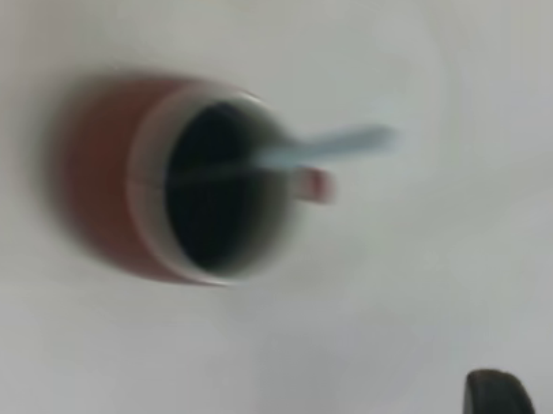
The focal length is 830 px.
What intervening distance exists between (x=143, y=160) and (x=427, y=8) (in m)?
0.28

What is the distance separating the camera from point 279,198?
0.38m

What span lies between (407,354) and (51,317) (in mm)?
253

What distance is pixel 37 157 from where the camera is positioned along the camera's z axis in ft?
1.29

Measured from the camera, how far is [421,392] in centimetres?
57.0

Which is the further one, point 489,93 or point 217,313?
point 489,93

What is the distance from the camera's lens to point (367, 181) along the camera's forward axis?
52.0 centimetres

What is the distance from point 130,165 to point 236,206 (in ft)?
0.21

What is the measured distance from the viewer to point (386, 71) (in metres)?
0.52

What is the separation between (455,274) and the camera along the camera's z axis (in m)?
0.58

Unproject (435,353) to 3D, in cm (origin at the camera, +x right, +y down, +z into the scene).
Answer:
(11.1, 10.3, 57.5)

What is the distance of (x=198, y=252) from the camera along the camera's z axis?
36.7 centimetres

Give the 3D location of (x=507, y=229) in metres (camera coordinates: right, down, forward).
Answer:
(0.171, 0.017, 0.609)

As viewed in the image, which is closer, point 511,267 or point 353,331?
point 353,331

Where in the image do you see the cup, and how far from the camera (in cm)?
(105, 199), 36.1 cm

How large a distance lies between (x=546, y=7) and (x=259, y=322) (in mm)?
327

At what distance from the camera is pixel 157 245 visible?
0.34 m

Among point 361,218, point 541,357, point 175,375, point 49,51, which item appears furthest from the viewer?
point 541,357
